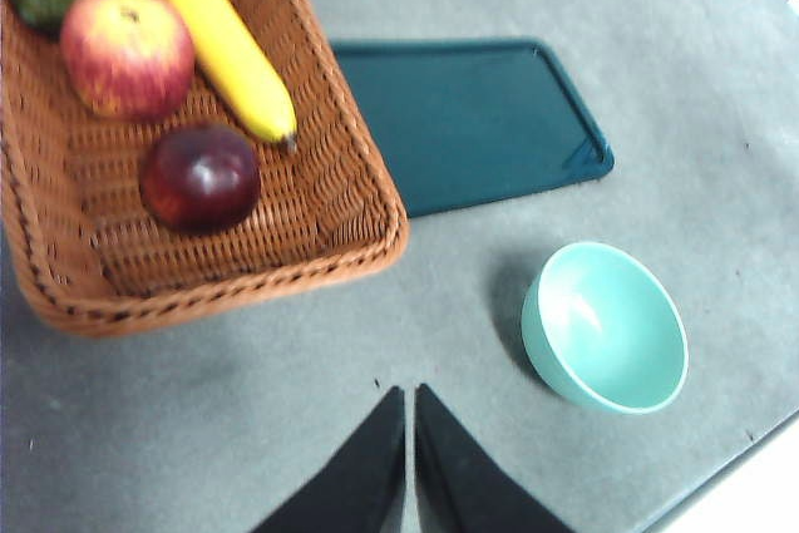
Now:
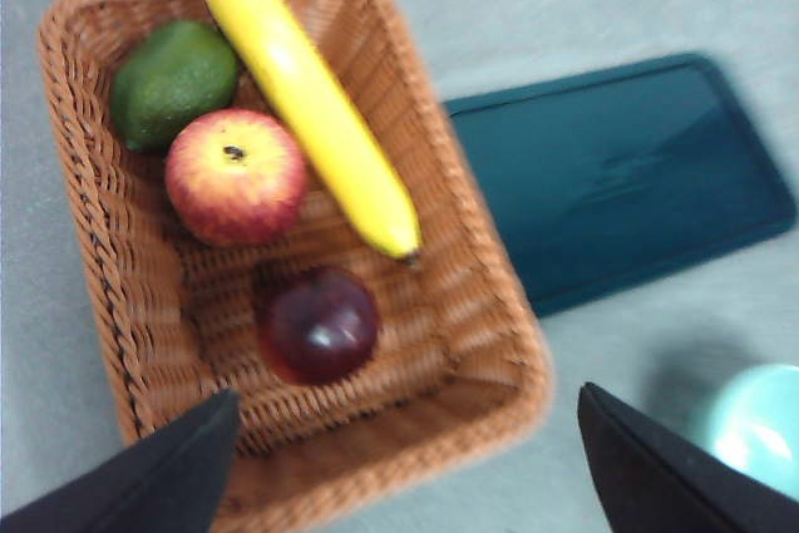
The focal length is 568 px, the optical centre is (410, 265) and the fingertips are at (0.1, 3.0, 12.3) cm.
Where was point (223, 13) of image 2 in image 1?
out of view
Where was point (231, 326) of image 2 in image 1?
[115, 189]
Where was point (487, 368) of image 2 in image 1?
[354, 229]
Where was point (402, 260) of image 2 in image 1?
[280, 143]
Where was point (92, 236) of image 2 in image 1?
out of view
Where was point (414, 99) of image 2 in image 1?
[297, 13]
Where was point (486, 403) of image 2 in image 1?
[352, 248]
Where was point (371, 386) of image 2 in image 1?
[252, 250]
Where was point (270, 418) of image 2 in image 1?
[151, 268]
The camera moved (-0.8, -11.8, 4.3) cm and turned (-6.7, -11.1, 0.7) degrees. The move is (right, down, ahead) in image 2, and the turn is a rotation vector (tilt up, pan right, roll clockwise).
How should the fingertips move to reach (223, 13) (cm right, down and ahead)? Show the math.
Same point in image 1: out of view, so can't triangulate
Estimated depth ~ 28.9 cm
Right of the camera ~ -9.4 cm
Down from the camera ~ -12.7 cm
From the fingertips = (right, down, depth) - fingertips = (-9.4, -12.7, 28.9) - (0.1, 3.0, 12.3) = (-9.5, -15.7, 16.6) cm
Would the fingertips close on that exact spot? no
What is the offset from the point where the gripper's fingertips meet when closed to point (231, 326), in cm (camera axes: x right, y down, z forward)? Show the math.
Same point in image 1: (115, 189)
Lens distortion: small
Corrected for the turn = (115, 189) rotated by (6.7, 11.1, -0.7) degrees = (238, 131)
Shift in y = 131 - 326 = -195 px
Pixels from centre = 131 - 265 = -134 px
Depth = (focal length * move down - pixels from centre * move ahead) / shift = (568 * (-11.8) - (-134) * 4.3) / (-195) = (-6702.4 - (-576.2)) / (-195) = -6126.2 / (-195) = 31.4 cm
Right of the camera = (x - centre x) * depth / focal length = (231 - 410) * 31.4 / 568 = -9.9 cm
Down from the camera = (y - centre y) * depth / focal length = (326 - 265) * 31.4 / 568 = 3.4 cm
From the fingertips = (right, down, depth) - fingertips = (-9.9, 3.4, 31.4) - (0.1, 3.0, 12.3) = (-10.0, 0.4, 19.1) cm
Would the fingertips close on that exact spot? no
